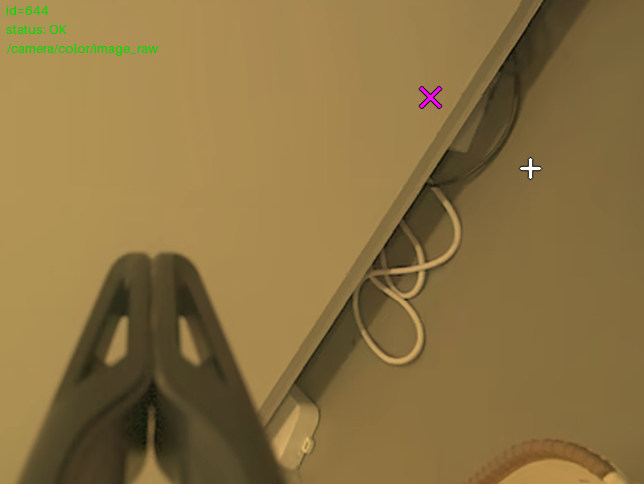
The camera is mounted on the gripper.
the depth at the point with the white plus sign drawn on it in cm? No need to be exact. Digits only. 78
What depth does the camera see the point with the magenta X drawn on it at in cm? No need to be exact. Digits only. 76
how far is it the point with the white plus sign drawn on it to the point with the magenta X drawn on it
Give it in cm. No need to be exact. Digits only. 13
